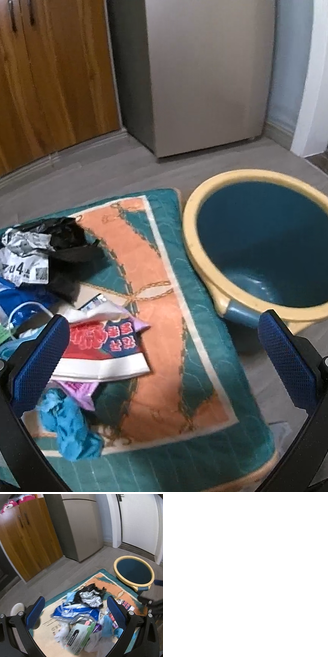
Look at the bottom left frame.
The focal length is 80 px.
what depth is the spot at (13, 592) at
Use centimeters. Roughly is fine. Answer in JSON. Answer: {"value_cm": 77}
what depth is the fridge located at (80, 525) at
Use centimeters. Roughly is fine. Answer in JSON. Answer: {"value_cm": 70}
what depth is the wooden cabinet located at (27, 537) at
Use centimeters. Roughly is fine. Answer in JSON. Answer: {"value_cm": 56}
